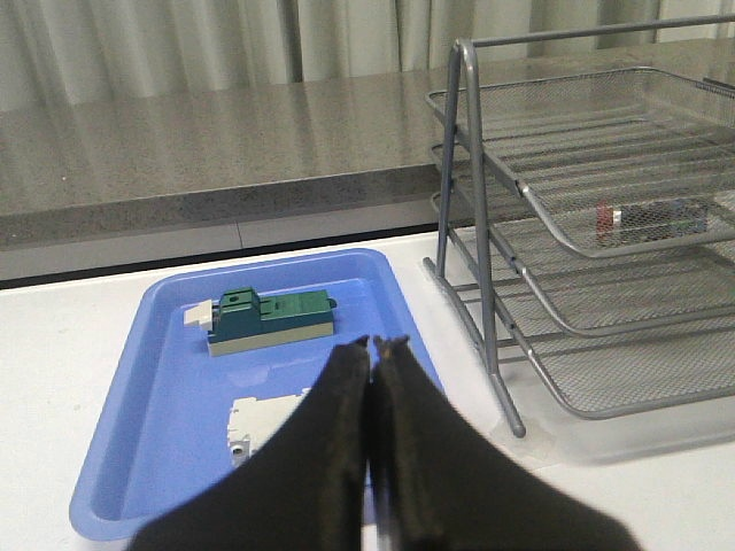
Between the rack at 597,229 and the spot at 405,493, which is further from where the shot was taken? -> The rack at 597,229.
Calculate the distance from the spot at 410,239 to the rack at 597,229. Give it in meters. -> 0.374m.
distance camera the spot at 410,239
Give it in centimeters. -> 74.1cm.
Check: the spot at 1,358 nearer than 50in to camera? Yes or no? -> Yes.
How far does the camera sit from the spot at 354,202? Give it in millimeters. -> 726mm.
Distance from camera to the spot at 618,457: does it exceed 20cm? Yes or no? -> Yes.
